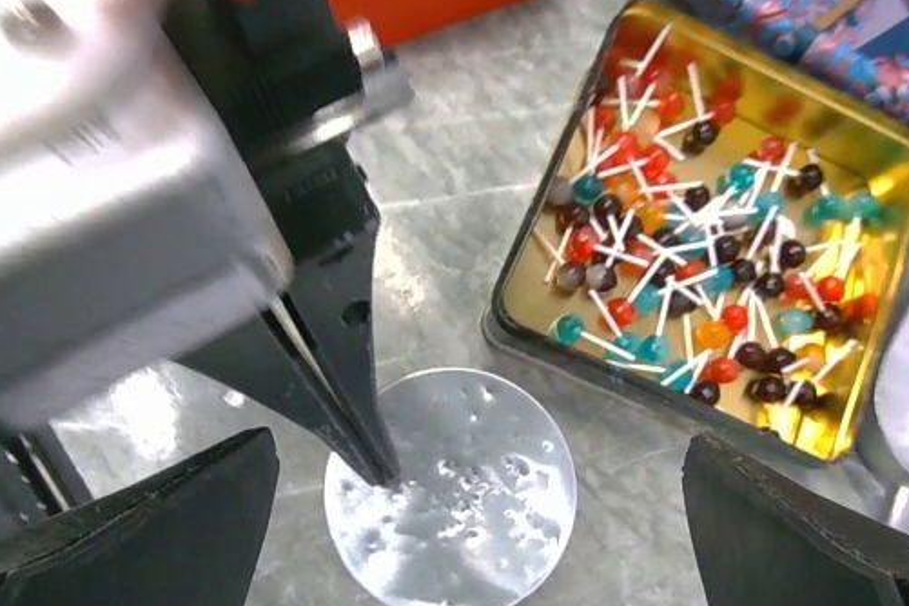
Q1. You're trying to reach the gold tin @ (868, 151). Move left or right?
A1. right

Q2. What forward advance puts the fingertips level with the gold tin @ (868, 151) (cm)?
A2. 23.4

